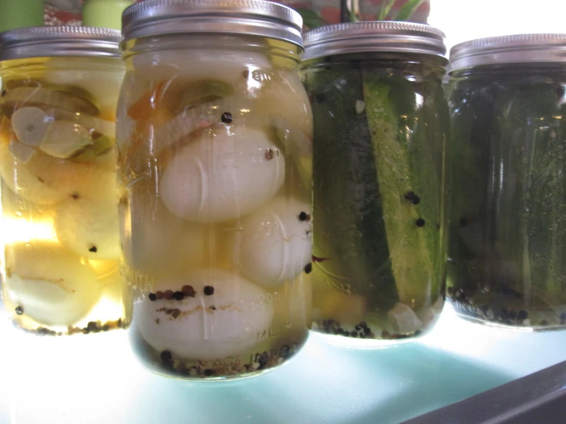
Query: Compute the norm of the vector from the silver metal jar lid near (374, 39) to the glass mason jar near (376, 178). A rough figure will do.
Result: The real-world distance between the silver metal jar lid near (374, 39) and the glass mason jar near (376, 178) is approximately 0.08 metres.
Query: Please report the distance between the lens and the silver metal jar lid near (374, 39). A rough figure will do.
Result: The estimated depth of the silver metal jar lid near (374, 39) from the camera is 0.44 metres.
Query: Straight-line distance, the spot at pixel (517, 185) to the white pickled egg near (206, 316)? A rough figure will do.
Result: The straight-line distance between the spot at pixel (517, 185) and the white pickled egg near (206, 316) is 0.20 metres.
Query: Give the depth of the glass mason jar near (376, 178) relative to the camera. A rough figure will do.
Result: From the lens, the glass mason jar near (376, 178) is about 0.45 metres away.
